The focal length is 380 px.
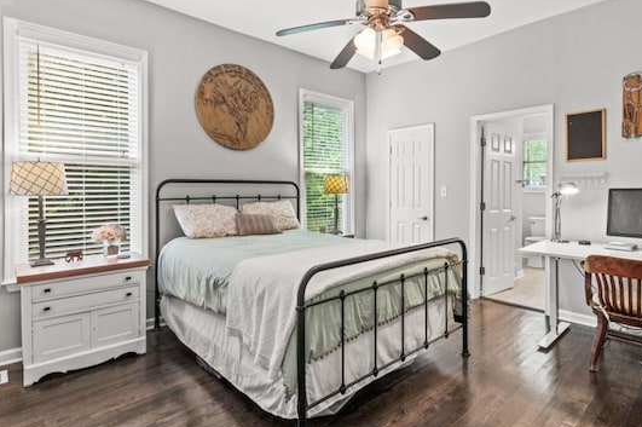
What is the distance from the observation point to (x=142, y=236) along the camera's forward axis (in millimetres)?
3660

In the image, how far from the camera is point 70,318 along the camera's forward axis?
2.84 m

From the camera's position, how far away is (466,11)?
221cm

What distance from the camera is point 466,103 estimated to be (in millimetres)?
4496

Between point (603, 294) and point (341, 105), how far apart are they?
3.88 metres

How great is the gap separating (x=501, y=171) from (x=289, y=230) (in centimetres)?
279

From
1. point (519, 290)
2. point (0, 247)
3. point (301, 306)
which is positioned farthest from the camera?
point (519, 290)

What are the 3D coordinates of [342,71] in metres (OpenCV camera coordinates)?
(0.31, -2.01, 5.32)

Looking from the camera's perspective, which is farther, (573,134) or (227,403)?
(573,134)

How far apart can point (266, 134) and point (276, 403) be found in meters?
3.13

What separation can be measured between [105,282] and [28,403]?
82cm

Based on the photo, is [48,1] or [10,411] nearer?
[10,411]

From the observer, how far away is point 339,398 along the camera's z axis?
219 cm

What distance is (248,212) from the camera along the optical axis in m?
4.05

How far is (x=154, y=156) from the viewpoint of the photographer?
3727 millimetres

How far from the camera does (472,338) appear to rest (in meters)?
3.39

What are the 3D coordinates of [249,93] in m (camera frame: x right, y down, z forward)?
(-0.81, -1.37, 4.36)

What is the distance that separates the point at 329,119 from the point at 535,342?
3639mm

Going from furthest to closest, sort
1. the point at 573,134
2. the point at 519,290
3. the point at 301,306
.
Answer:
the point at 519,290 → the point at 573,134 → the point at 301,306

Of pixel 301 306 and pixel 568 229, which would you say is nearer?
pixel 301 306

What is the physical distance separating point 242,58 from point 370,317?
3309 millimetres

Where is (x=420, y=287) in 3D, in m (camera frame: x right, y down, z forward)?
(0.70, 0.52, 2.70)

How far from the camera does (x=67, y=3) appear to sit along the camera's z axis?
3183mm
